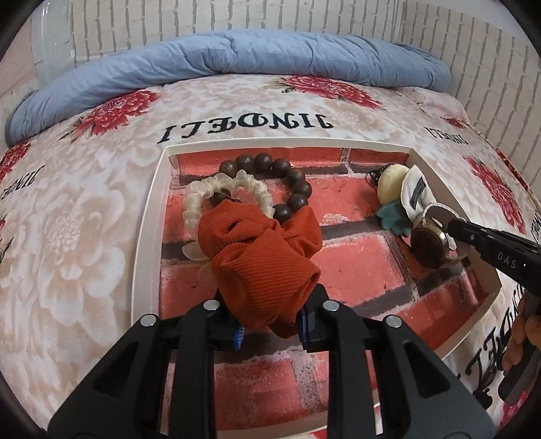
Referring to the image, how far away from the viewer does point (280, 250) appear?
7.9 centimetres

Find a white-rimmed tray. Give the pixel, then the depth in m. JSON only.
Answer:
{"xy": [149, 216], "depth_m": 0.137}

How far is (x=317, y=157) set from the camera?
235 mm

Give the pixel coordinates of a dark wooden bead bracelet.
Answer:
(287, 179)

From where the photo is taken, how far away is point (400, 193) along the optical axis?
0.570 feet

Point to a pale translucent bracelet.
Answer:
(203,196)

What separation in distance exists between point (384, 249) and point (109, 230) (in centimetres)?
25.9

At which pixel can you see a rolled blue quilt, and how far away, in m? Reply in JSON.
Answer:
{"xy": [237, 57], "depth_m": 0.470}

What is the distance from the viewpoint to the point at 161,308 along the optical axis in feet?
0.395

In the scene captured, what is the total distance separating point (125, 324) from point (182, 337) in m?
0.099

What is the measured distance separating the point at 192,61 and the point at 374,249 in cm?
62.5

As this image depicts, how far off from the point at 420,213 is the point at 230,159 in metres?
0.200

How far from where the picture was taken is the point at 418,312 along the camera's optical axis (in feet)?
0.426

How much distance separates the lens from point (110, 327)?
0.339ft

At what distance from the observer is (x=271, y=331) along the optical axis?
0.395ft

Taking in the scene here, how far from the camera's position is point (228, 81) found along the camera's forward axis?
0.455 m

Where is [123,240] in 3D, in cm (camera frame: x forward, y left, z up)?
(15.3, 13.2, -2.3)

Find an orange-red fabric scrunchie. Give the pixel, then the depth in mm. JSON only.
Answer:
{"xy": [260, 257], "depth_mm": 75}

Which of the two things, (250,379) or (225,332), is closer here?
(225,332)

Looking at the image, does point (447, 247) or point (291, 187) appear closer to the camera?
point (447, 247)

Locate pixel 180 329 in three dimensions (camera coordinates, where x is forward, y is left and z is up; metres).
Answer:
(0.067, 0.035, -0.044)

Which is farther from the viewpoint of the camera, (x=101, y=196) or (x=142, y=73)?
(x=142, y=73)
